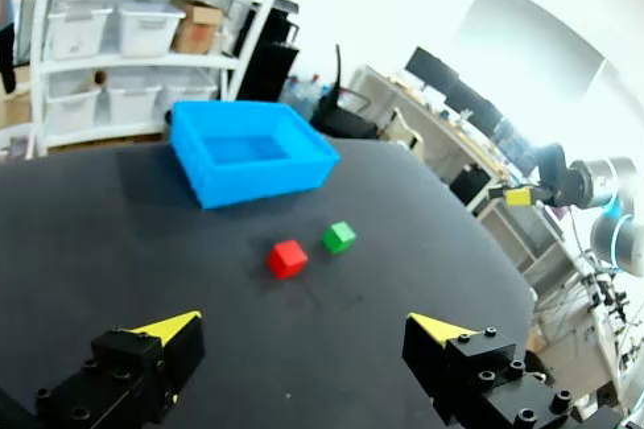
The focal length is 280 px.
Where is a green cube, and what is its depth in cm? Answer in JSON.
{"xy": [339, 235], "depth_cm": 37.8}
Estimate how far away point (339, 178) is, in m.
0.544
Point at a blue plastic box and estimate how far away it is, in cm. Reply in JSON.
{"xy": [243, 149], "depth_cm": 46.8}
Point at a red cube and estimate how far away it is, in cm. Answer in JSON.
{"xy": [287, 260], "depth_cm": 30.8}
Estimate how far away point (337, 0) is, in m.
1.793
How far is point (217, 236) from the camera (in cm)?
32.5
